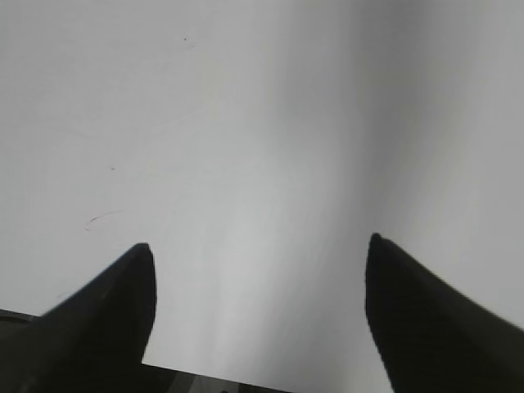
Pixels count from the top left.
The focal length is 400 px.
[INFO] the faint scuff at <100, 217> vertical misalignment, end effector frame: down by 10 centimeters
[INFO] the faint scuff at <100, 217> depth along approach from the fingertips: 20 centimeters
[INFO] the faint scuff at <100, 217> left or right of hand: left
